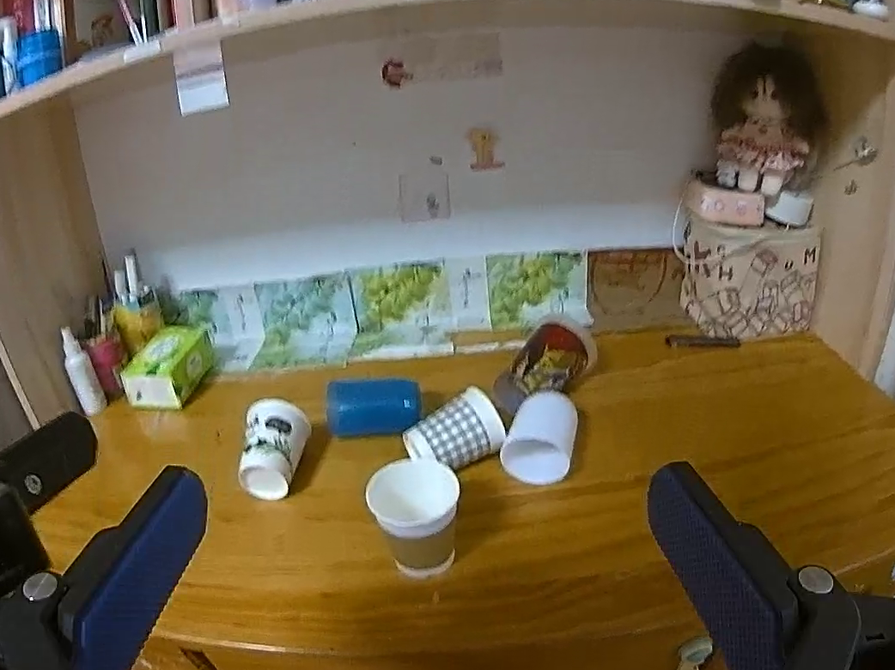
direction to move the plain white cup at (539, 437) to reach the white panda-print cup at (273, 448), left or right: left
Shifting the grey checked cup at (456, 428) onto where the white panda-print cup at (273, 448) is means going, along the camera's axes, 17.9 cm left, 2.3 cm down and 0.2 cm back.
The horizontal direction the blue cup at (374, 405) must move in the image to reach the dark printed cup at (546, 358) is right.
